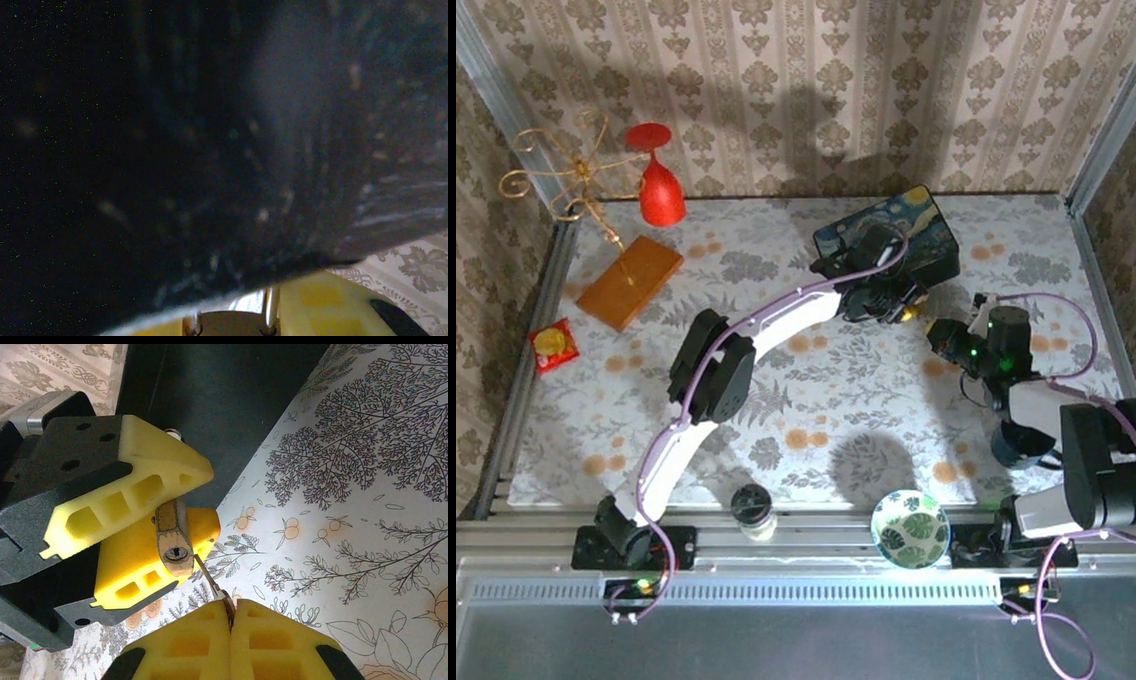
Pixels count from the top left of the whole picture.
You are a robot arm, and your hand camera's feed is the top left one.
the depth at point column 224, row 324 in cm? Reply in plain English.
Answer: The distance from the camera to point column 224, row 324 is 7.8 cm.
the depth at point column 408, row 257 in cm? Reply in plain English.
Answer: The distance from the camera to point column 408, row 257 is 41.5 cm.
the depth at point column 392, row 315 in cm? Reply in plain English.
Answer: The distance from the camera to point column 392, row 315 is 5.7 cm.
